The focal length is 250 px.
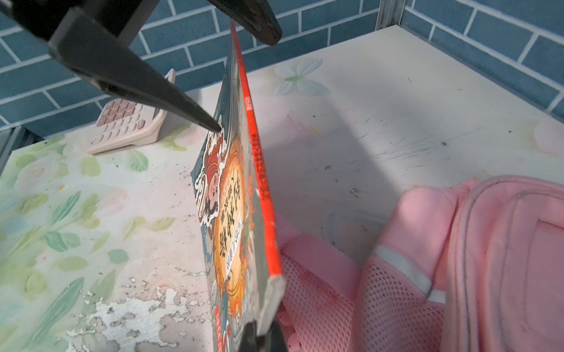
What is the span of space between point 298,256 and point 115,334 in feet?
0.583

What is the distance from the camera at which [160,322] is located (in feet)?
0.687

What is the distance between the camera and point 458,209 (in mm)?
219

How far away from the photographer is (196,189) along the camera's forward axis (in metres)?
0.282

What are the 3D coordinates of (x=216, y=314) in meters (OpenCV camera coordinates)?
(-0.049, 0.097, 0.178)

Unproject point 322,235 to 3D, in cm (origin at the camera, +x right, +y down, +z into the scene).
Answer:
(3.9, 5.7, 25.3)

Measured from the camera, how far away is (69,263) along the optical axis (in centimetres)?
25.0

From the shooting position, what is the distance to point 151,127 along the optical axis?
33.7 centimetres

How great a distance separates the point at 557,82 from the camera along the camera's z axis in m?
0.350

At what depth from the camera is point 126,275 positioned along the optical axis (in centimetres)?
23.8

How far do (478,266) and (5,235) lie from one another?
492 millimetres

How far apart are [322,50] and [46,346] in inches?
21.12

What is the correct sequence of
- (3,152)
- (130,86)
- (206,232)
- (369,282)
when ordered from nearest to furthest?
(130,86) < (369,282) < (206,232) < (3,152)

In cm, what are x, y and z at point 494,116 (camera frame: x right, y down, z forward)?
(25.6, -6.8, 33.8)

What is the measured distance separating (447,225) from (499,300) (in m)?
0.056

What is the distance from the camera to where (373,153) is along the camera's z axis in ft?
1.036

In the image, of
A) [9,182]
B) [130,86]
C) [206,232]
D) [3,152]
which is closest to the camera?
[130,86]

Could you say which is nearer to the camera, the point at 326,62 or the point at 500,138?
the point at 500,138

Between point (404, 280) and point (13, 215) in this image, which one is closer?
point (404, 280)

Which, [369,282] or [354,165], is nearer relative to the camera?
[369,282]

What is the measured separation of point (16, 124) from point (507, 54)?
79.9cm

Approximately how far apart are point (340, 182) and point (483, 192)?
0.396 ft

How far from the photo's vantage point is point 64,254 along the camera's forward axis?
257 mm
